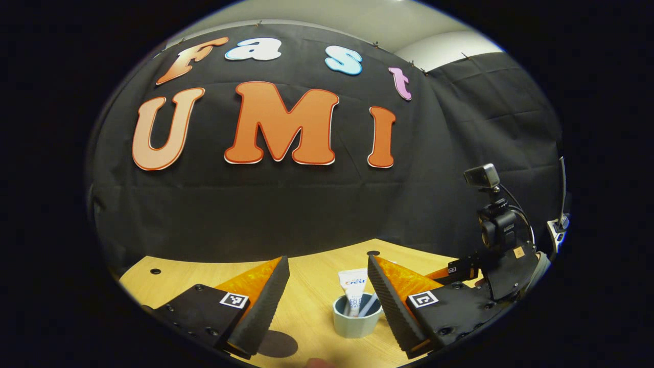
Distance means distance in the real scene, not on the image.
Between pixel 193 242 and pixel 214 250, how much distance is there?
8.8 centimetres

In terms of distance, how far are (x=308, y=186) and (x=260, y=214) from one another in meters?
0.204

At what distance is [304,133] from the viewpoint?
53.1 cm

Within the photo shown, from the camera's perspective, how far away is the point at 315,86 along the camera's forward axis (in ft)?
1.709

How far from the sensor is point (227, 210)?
45.9 cm

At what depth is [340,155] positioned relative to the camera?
61.4 cm

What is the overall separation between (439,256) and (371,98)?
896 millimetres

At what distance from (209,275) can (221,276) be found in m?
0.050

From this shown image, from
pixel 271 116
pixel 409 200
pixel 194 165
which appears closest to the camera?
pixel 194 165

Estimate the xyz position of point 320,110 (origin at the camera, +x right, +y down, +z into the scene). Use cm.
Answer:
(-2.5, -32.3, 54.1)

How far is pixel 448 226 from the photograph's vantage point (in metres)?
0.800

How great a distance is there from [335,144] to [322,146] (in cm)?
5.7

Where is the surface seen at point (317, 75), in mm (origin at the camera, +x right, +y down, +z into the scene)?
(-42, -519, 517)

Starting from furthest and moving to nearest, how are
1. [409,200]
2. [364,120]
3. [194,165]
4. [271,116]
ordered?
[409,200]
[364,120]
[271,116]
[194,165]

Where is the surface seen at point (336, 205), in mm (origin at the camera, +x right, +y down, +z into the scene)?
(36, 81, 650)

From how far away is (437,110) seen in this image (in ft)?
2.232

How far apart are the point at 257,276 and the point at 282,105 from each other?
1.823ft

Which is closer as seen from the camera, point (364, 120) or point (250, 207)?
point (250, 207)

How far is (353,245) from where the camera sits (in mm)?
751

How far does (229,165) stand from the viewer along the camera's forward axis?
437 mm

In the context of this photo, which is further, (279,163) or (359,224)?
(359,224)

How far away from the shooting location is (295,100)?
49.4cm
